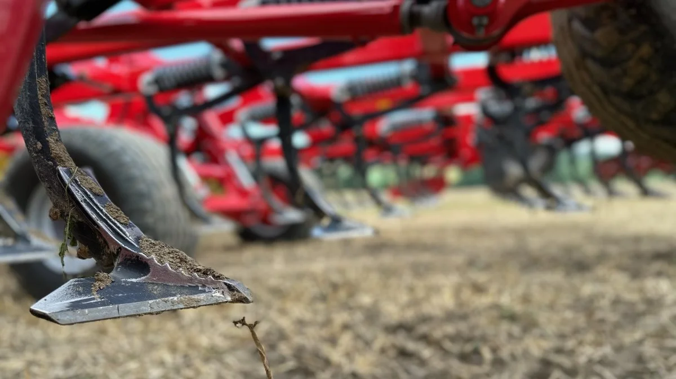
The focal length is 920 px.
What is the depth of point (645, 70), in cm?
165.7
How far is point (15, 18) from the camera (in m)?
1.10
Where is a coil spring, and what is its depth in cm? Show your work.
Pixel: (186, 74)
Endpoints: (152, 82), (222, 61)
Apparent span = √((222 − 152)² + (82 − 61)²) = 73 px
Real span ≈ 24.8 cm
Depth = focal length × real span ÷ apparent span = 920 × 24.8 ÷ 73 = 312.5 cm
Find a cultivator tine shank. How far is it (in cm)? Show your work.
Pixel: (105, 234)
Endpoints: (16, 102), (160, 311)
Apparent span = √((160 − 16)² + (311 − 102)²) = 254 px
Real span ≈ 35.9 cm
Depth = focal length × real span ÷ apparent span = 920 × 35.9 ÷ 254 = 130.0 cm
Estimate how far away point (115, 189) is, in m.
2.39
